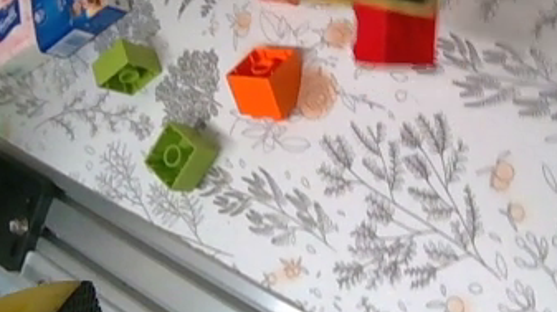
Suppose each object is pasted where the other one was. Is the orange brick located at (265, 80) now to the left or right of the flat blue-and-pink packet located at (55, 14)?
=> left
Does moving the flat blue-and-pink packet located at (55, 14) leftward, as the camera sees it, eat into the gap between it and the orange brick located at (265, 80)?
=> no
